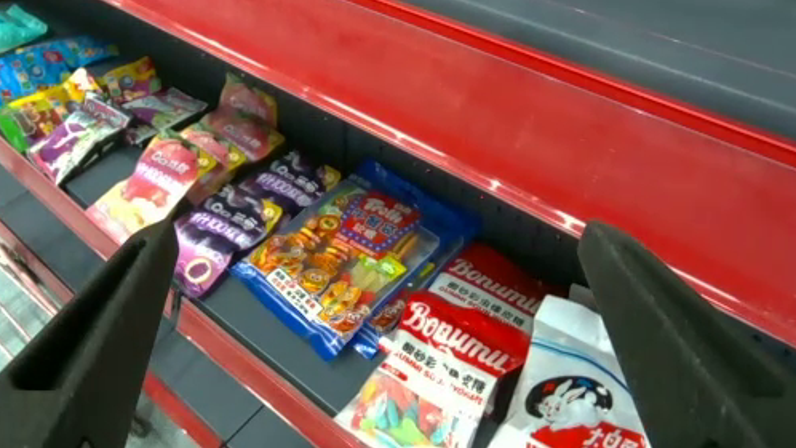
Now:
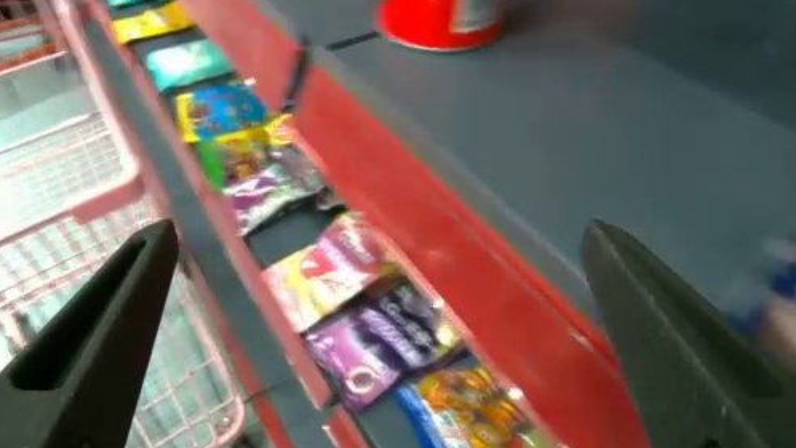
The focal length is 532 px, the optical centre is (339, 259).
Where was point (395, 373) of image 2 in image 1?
[228, 256]
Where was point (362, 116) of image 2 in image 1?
out of view
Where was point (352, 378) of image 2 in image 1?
[189, 271]
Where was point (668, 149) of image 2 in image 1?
out of view
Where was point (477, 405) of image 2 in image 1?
[304, 256]
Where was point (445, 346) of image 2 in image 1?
[271, 223]
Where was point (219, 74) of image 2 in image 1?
[4, 50]
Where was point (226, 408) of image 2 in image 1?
hidden
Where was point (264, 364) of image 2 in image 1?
hidden
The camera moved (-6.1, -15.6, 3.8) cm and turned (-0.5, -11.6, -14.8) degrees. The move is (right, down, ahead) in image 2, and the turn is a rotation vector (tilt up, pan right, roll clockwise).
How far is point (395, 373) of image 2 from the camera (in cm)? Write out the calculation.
Match in image 1: (228, 256)
Lens distortion: small
Without the rotation = (228, 256) rotated by (0.5, 11.6, 14.8) degrees = (341, 238)
Disparity in y = 238 − 373 = -135 px
Pixels from centre = 238 − 259 = -21 px
Depth = (focal length × move down − pixels from centre × move ahead) / disparity = (532 × (-15.6) − (-21) × 3.8) / (-135) = (-8299.2 − (-79.8)) / (-135) = -8219.4 / (-135) = 60.9 cm
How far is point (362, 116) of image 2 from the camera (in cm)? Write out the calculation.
Match in image 1: out of view, so can't triangulate
Depth ≈ 25.7 cm
